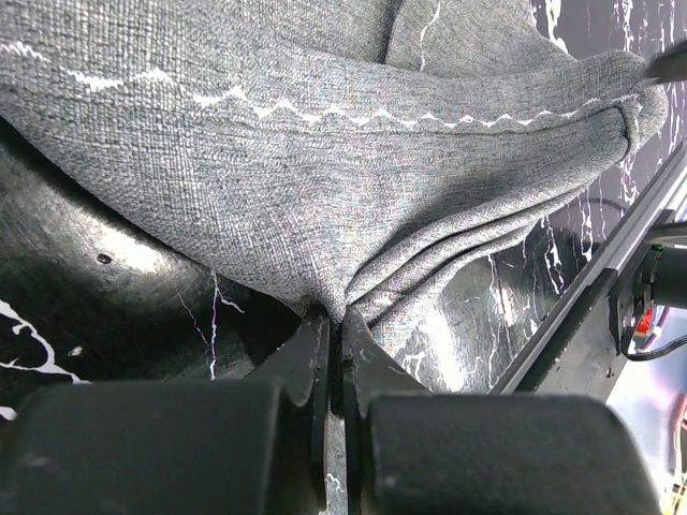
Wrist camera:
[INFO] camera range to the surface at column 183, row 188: 0.108 m
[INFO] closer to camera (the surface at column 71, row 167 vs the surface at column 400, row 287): the surface at column 71, row 167
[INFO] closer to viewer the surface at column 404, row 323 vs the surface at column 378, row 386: the surface at column 378, row 386
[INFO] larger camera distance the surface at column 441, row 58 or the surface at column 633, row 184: the surface at column 633, row 184
